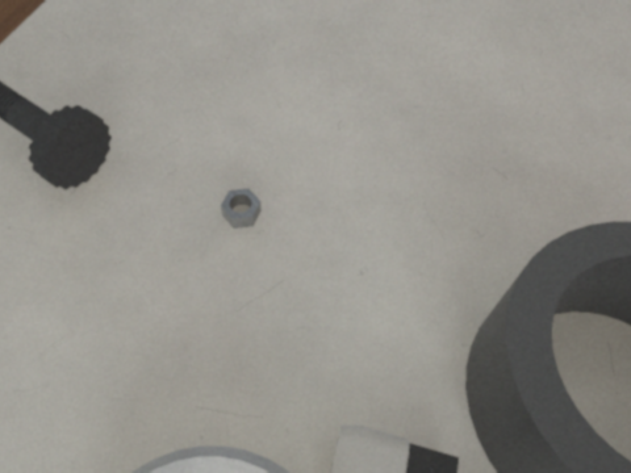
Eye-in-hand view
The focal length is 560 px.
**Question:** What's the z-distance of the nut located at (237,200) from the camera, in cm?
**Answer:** 26.0 cm

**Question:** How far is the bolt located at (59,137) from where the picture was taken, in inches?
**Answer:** 9.3 in

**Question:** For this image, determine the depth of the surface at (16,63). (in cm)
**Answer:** 30.9 cm

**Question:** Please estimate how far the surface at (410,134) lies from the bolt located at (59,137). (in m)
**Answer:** 0.169 m

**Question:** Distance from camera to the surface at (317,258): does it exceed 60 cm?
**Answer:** nope

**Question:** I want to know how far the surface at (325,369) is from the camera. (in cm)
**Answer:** 22.4 cm

